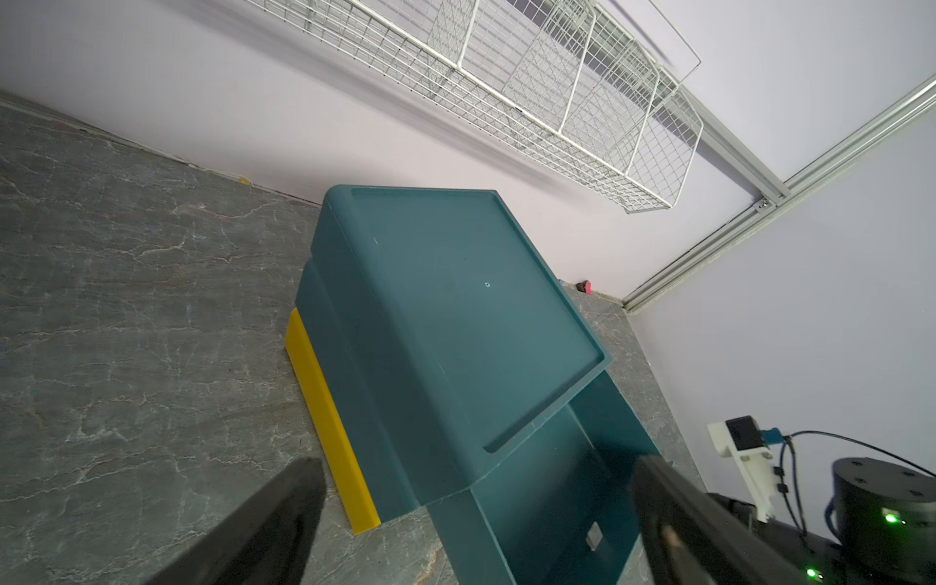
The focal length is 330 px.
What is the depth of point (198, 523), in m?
0.265
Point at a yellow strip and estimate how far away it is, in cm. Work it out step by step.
Pixel: (333, 437)
Edge pixels: (288, 324), (368, 529)
Span in pixels = √((368 - 288)² + (529 - 324)²) = 220 px
True span ≈ 19.5 cm
Depth = focal length × true span / span in pixels = 330 × 19.5 / 220 = 29.2 cm
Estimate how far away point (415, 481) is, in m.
0.217
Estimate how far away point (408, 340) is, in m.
0.200
